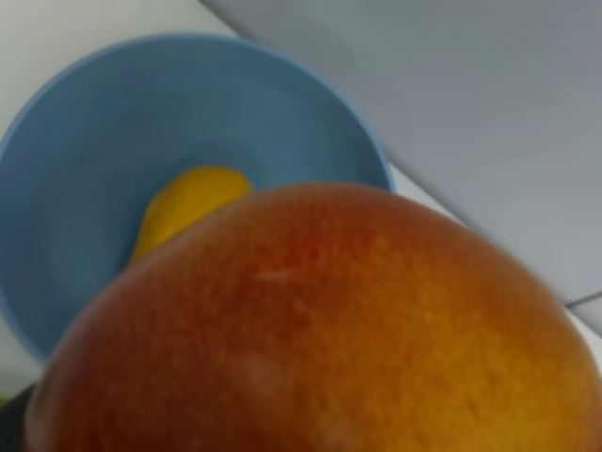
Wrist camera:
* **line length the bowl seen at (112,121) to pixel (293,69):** 11 centimeters
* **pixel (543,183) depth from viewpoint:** 32 centimeters
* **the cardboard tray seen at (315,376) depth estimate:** not visible
